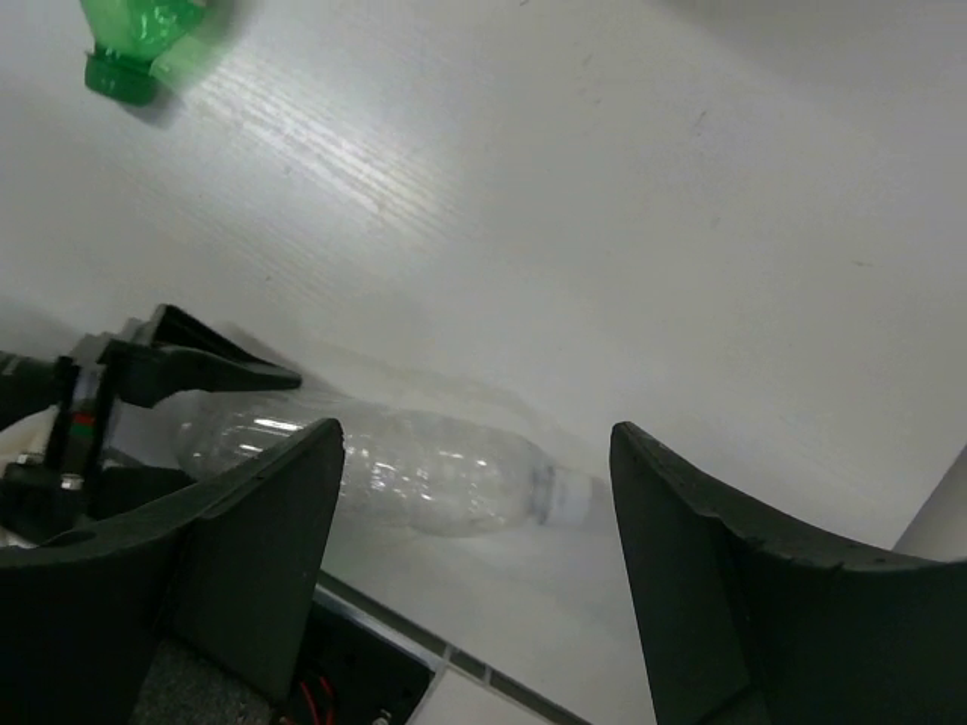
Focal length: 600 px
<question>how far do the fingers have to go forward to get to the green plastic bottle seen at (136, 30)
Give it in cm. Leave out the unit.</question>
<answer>23.8</answer>
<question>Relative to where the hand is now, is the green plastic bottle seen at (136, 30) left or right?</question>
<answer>left</answer>
